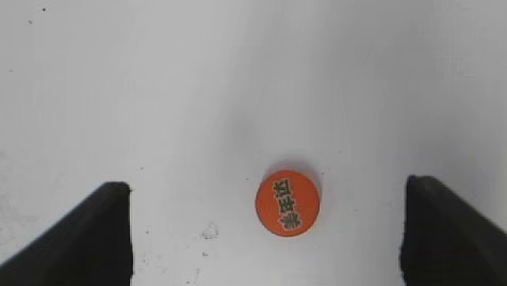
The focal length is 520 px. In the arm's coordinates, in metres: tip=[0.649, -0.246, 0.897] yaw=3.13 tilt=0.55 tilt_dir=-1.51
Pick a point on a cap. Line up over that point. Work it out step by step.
Cap: at (288, 204)
Going straight down, the gripper lands at: (275, 200)
Error right in the picture ~ 0.006 m
Error up in the picture ~ -0.001 m
Picture right, in the arm's axes = (cos(yaw), sin(yaw)) = (cos(3.13), sin(3.13)) = (-1.000, 0.012)
Picture up, in the arm's axes = (-sin(yaw), cos(yaw)) = (-0.012, -1.000)
Move = error right * picture right + error up * picture up = 0.006 * (-1.000, 0.012) + (-0.001) * (-0.012, -1.000) = (-0.006, 0.001) m
Goal = tip + move = (0.649, -0.246) + (-0.006, 0.001) = (0.643, -0.245) m
Distance to move = sqrt((-0.006)**2 + 0.001**2) = 0.006 m
Already lined up (within 0.02 m)? 0.006 < 0.02, so yes
